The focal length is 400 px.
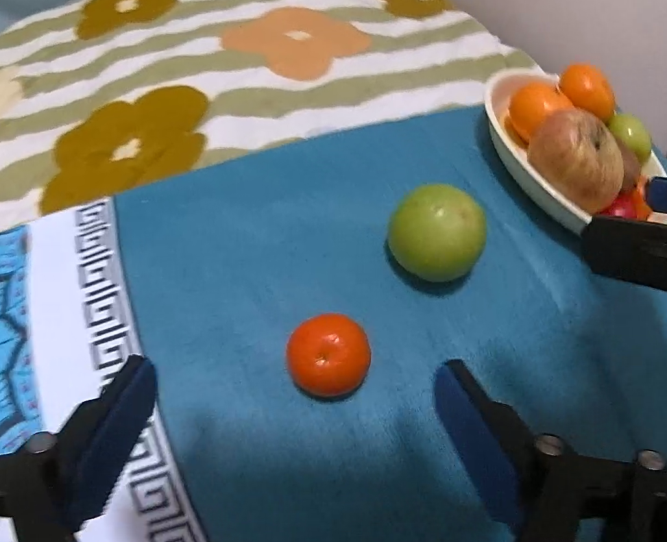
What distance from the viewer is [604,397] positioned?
0.192 m

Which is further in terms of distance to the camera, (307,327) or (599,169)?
(599,169)

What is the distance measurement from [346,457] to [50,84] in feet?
2.677

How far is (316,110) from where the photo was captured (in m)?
0.585

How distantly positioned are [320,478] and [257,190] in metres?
0.170

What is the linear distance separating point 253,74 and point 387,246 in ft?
1.682

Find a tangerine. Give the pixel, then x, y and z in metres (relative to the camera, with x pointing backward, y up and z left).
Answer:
[327,354], at (-0.162, -0.034, 0.002)

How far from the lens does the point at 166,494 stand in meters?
0.147

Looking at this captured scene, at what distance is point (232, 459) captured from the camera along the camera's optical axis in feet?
0.527

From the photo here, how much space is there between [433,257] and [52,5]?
1449 mm

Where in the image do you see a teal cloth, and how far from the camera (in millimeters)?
[339,507], 155 millimeters

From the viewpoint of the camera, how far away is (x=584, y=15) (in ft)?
2.220

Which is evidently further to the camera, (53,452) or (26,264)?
(26,264)

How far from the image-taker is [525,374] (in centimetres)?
19.7

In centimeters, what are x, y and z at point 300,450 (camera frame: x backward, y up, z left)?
(-16.7, -8.1, 1.4)

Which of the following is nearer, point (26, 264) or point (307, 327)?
point (307, 327)

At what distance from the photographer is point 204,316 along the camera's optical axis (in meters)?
0.195

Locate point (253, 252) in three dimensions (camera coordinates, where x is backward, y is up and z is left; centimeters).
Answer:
(-21.8, 1.0, 4.4)

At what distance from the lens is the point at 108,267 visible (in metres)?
0.200

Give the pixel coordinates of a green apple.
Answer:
[436,231]
